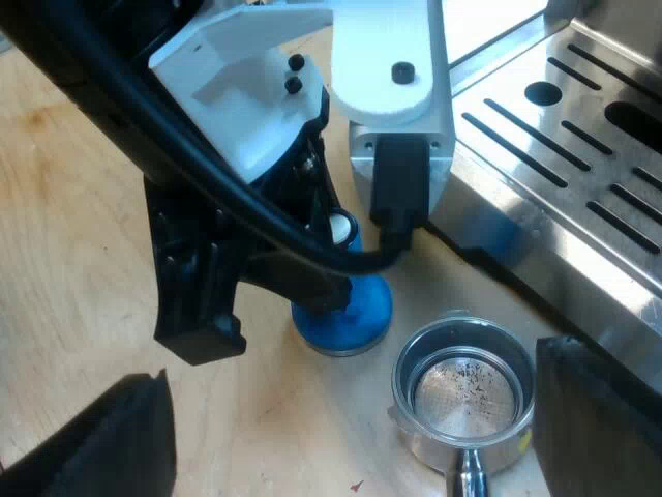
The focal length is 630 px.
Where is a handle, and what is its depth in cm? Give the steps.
Pixel: (468, 478)
Edges: (447, 473), (484, 473)
Size in pixels = 484 − 447 = 37 px
Actual size ≈ 1.5 cm
Depth = focal length × actual size / size in pixels = 630 × 1.5 / 37 = 25.5 cm
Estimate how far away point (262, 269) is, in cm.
24.7
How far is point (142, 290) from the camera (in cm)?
34.2
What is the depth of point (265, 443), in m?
0.288
